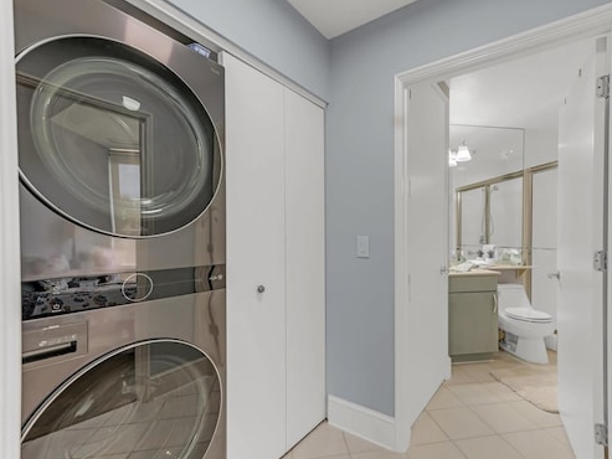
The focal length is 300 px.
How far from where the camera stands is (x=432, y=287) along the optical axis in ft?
6.80

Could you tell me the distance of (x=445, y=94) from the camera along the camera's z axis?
2348mm

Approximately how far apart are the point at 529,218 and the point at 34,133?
4105mm

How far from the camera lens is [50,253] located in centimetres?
83

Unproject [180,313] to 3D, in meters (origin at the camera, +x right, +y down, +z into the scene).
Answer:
(-0.43, 0.30, 1.10)

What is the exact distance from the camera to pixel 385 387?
1613 millimetres

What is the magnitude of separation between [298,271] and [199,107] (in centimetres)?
92

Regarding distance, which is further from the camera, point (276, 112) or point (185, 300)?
point (276, 112)

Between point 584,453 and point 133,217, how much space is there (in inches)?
86.0

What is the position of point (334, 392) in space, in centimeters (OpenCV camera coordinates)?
(19, 103, 183)

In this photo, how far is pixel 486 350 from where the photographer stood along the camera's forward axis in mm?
2601

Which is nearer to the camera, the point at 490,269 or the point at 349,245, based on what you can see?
the point at 349,245

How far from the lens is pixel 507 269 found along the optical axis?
3174mm

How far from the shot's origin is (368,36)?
1.71 meters

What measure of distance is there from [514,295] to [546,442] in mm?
1893

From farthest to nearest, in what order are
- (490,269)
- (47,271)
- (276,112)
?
1. (490,269)
2. (276,112)
3. (47,271)

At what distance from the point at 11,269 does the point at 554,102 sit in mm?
3700

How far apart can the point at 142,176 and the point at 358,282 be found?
1.20 m

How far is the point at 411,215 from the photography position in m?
1.76

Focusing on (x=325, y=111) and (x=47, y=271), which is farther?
(x=325, y=111)

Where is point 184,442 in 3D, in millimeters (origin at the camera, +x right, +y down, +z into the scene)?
(-421, 758, 1092)

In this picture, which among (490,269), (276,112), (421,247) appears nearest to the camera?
(276,112)

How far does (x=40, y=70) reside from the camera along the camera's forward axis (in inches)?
32.6
